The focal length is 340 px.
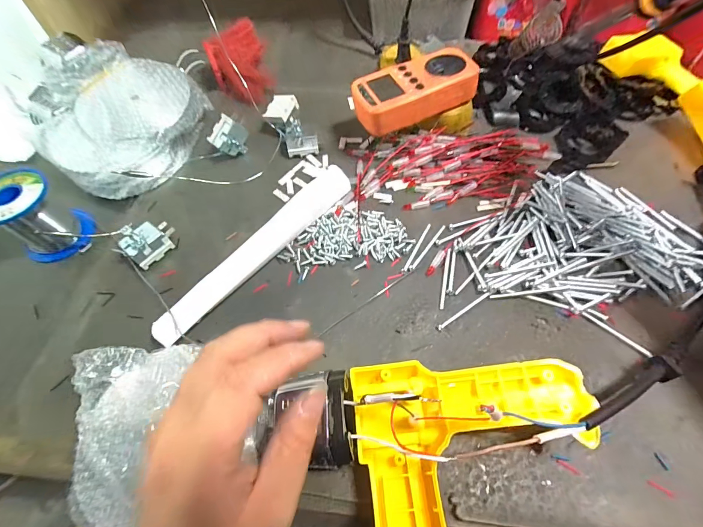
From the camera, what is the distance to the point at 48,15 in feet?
1.707

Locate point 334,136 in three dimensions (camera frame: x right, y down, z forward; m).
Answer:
(-0.021, -0.155, 0.416)

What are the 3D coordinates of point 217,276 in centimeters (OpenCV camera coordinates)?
(-11.7, 1.1, 29.7)

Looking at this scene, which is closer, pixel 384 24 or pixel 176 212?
pixel 176 212

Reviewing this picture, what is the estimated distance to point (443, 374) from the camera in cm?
23.5

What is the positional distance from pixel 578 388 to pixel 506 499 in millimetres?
86

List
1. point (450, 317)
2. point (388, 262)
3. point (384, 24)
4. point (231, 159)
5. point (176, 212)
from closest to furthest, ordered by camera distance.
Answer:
point (450, 317)
point (388, 262)
point (176, 212)
point (231, 159)
point (384, 24)

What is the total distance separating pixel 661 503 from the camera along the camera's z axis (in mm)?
217

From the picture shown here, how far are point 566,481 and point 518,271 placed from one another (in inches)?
6.16

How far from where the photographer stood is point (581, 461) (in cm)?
23.1

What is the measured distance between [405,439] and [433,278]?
0.135 metres

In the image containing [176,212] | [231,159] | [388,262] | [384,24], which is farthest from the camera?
[384,24]

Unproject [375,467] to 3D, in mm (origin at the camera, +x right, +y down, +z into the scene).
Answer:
(16, 136, 226)

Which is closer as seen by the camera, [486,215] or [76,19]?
[486,215]

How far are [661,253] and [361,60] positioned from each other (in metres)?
0.445

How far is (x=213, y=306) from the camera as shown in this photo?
29.0 centimetres

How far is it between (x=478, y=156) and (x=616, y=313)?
0.654ft

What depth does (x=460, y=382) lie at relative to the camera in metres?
0.235

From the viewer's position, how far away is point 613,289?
28.3 cm

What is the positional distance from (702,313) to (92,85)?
634mm

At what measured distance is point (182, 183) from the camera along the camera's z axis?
0.375 meters

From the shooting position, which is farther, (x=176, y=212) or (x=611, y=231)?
(x=176, y=212)

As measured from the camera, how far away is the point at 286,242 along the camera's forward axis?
1.087 ft
